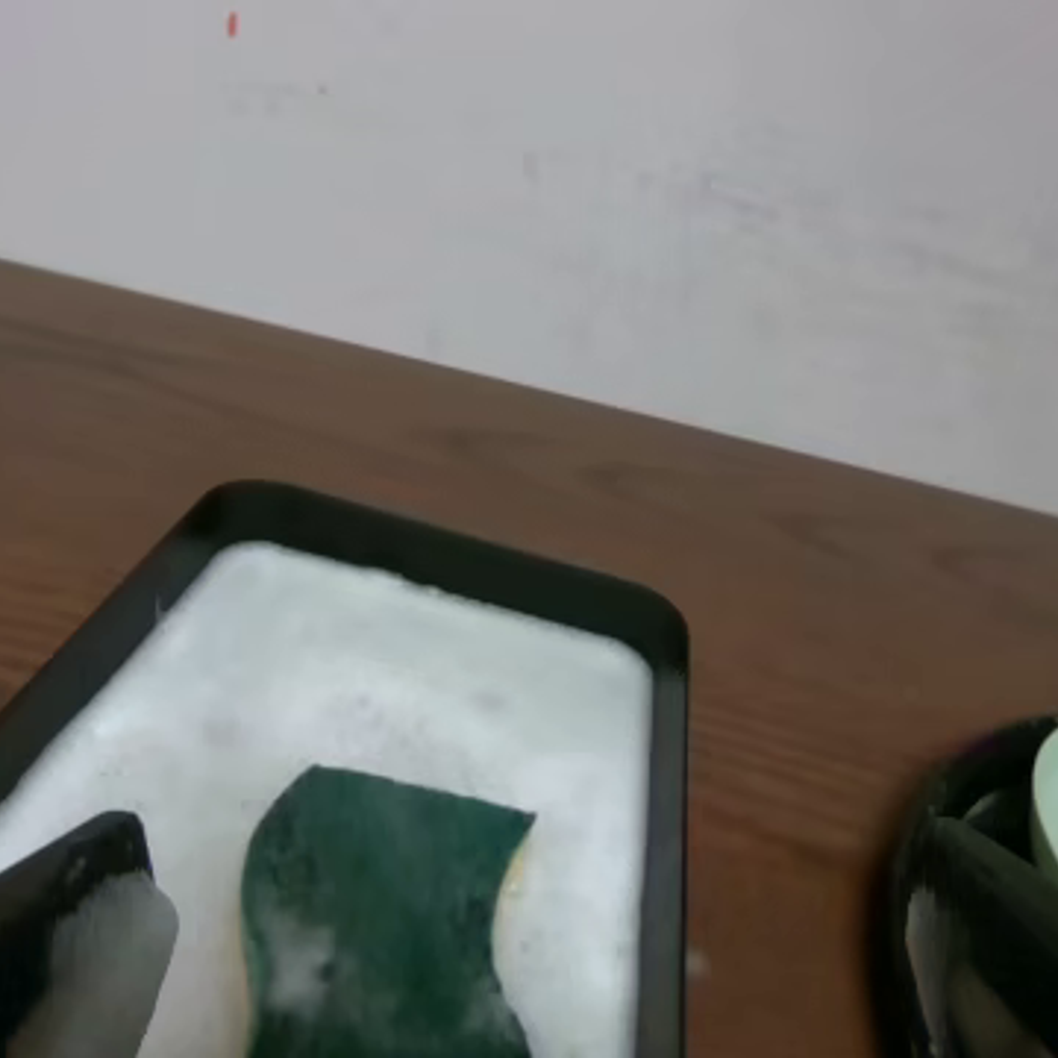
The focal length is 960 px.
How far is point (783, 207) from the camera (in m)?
0.523
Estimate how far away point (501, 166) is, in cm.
51.7
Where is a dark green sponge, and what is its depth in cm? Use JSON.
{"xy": [377, 865], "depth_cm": 24.6}
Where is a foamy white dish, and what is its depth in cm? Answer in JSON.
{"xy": [318, 662], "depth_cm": 32.7}
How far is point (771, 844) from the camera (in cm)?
33.0
